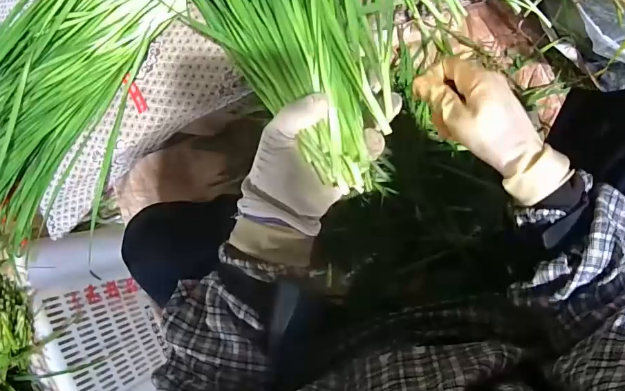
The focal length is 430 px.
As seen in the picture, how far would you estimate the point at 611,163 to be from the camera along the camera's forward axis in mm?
310

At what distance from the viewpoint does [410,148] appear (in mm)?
587

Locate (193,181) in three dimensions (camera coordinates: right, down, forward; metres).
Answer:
(-0.238, -0.025, 0.827)

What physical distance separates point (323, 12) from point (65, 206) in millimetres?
398

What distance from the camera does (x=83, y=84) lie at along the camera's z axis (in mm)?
416

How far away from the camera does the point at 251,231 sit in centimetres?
35.8

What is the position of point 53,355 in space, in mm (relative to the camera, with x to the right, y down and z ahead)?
(-367, 238, 494)

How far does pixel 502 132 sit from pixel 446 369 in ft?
0.61

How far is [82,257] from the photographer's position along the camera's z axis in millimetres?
613

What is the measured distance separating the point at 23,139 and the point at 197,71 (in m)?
0.24

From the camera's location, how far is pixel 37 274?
528 millimetres

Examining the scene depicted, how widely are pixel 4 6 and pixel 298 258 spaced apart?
586 millimetres

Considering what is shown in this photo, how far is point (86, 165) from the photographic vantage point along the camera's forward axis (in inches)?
17.54

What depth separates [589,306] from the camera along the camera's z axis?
26.7cm

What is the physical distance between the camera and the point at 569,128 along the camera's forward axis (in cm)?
45.6

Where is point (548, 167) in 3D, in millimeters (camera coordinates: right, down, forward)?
(184, -18, 297)
